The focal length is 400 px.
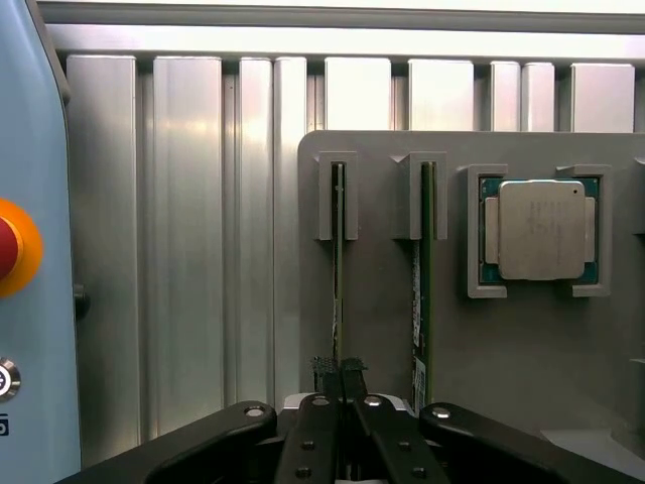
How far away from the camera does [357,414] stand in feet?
0.340

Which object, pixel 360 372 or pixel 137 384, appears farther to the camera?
pixel 137 384

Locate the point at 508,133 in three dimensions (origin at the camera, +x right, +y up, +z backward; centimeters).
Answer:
(8.7, 5.3, -18.3)

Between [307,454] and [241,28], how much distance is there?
7.17 inches

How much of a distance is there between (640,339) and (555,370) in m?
0.044

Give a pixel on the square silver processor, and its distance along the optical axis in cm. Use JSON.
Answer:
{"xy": [539, 230], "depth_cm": 16.9}

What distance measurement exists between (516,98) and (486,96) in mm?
14

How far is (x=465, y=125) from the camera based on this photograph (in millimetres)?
188

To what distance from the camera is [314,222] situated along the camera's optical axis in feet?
0.572

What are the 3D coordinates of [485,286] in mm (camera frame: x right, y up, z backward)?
(71, -18, -173)

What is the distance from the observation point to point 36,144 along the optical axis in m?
0.145

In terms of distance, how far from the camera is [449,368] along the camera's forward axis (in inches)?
7.22

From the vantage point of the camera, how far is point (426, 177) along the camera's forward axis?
6.10 inches

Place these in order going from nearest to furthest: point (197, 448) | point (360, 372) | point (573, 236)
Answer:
point (197, 448) < point (360, 372) < point (573, 236)

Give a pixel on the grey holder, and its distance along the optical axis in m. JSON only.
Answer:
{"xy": [383, 333], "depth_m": 0.182}

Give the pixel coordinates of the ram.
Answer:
(338,272)

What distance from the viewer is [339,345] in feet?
0.574

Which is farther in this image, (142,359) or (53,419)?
(142,359)

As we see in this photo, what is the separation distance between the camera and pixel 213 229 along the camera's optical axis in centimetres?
18.7

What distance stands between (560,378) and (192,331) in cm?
17.6
